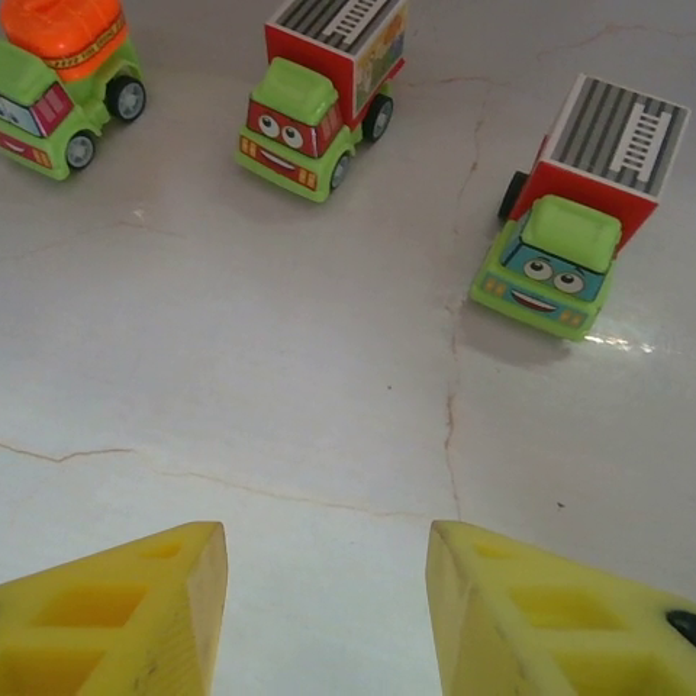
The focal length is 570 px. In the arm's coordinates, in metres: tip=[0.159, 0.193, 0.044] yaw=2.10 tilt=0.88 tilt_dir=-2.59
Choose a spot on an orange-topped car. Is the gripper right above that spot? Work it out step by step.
Orange-topped car: at (55, 80)
Spot straight below the gripper: (331, 564)
Error right in the image ≈ -0.072 m
Error up in the image ≈ 0.116 m
Image right, in the arm's axes = (cos(yaw), sin(yaw)) = (cos(2.10), sin(2.10)) = (-0.505, 0.863)
Image up, in the arm's axes = (-sin(yaw), cos(yaw)) = (-0.863, -0.505)
Move = error right × image right + error up × image up = -0.072 × (-0.505, 0.863) + 0.116 × (-0.863, -0.505) = (-0.064, -0.121) m
Goal = tip + move = (0.159, 0.193) + (-0.064, -0.121) = (0.095, 0.072) m
Distance to move = √((-0.064)² + (-0.121)²) = 0.137 m
Lined up (within 0.02 m)? 0.137 ≥ 0.02, so no
